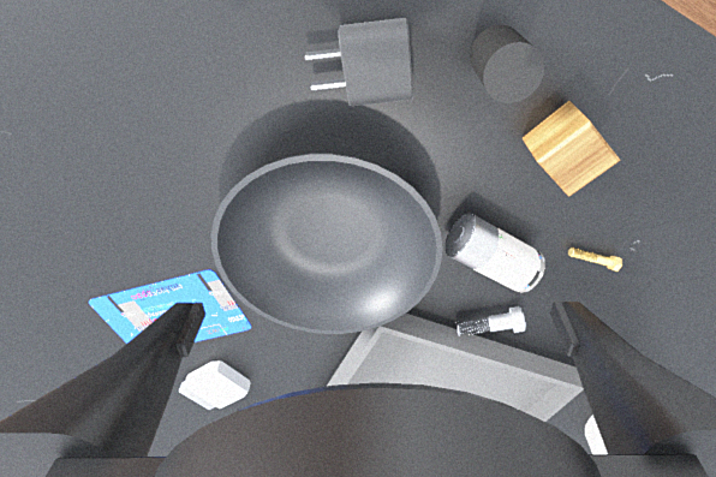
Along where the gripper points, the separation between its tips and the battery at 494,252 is 0.09 m.
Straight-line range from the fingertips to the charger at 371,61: 0.10 m.
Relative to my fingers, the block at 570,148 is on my right.
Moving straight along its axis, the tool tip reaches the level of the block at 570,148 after 0.09 m.
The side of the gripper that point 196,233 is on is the left.
